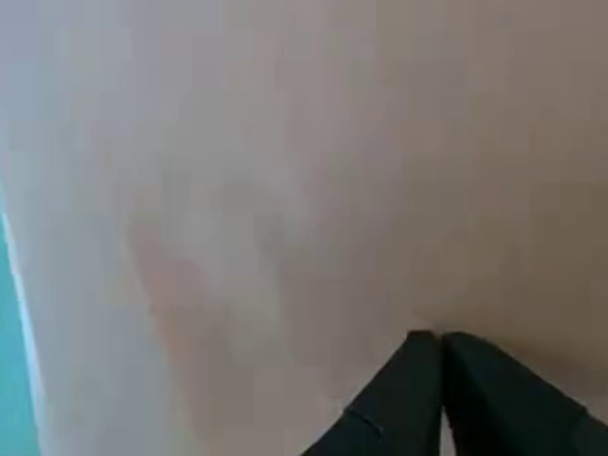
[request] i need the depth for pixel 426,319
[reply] 4.4 in
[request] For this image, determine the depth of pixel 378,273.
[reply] 4.4 in
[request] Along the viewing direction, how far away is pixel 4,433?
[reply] 5.1 in
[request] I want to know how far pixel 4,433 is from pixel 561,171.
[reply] 4.7 in
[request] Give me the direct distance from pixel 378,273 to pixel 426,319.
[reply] 0.5 in
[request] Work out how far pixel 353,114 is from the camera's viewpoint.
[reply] 4.3 in
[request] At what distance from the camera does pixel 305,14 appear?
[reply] 4.3 in
